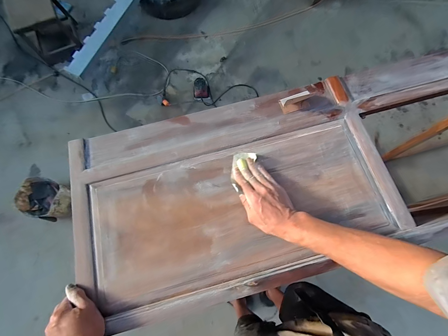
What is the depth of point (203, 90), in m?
1.411
